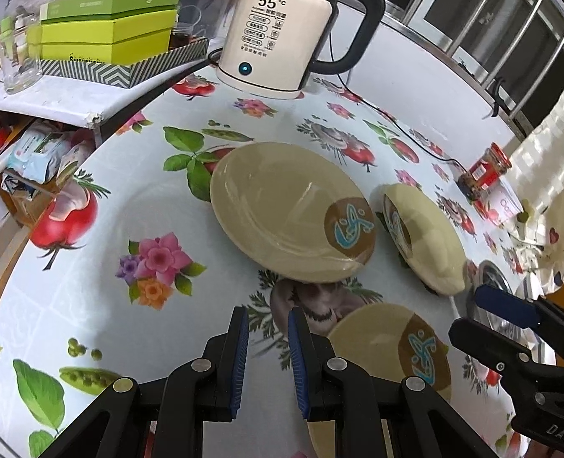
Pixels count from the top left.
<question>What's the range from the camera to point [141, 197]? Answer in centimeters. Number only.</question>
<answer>18.4</answer>
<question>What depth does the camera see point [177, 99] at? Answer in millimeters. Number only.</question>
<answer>279</answer>
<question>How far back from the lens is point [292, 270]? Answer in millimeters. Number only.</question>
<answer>174</answer>
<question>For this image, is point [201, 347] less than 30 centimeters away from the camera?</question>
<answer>Yes.</answer>
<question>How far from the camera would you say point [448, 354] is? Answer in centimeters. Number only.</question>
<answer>20.1</answer>
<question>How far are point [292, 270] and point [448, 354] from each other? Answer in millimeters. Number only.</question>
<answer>192</answer>
